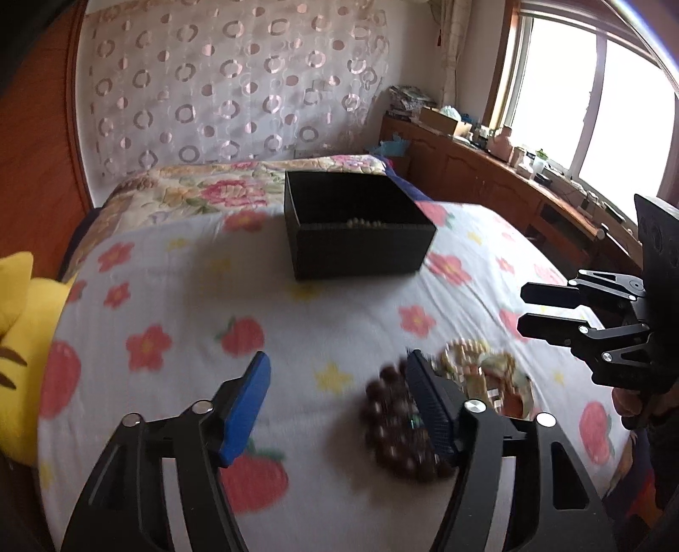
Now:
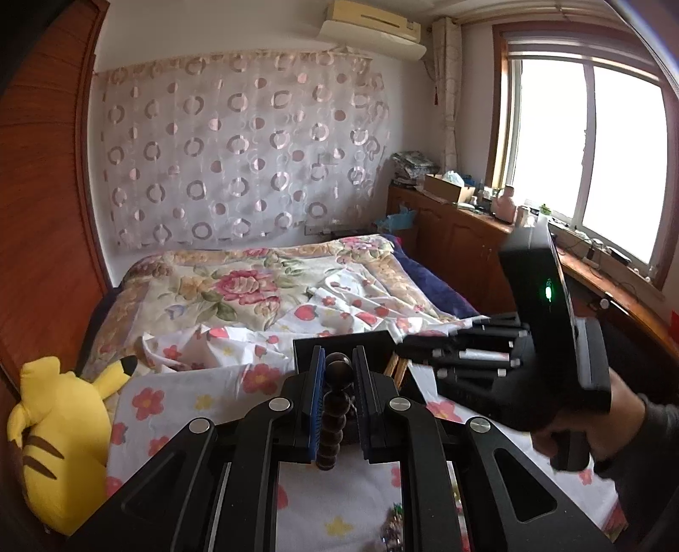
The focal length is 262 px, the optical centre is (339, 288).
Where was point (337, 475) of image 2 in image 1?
[330, 310]
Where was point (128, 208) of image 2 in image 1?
[114, 137]
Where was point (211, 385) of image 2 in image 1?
[187, 231]
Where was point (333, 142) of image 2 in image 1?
[329, 69]
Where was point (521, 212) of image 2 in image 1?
[517, 153]
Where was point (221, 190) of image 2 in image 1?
[211, 112]
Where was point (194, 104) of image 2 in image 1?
[188, 32]
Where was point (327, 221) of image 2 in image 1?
[318, 145]
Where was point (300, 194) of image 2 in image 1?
[291, 117]
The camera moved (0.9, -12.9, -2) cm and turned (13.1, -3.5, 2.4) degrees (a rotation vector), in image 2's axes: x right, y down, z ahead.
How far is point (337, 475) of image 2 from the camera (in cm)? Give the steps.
In image 1: (330, 310)
Lens distortion: too large to triangulate
Depth by eye ≈ 22.1 cm
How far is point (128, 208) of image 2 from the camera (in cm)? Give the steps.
In image 1: (114, 137)
Lens distortion: too large to triangulate
Depth by eye ≈ 139.6 cm
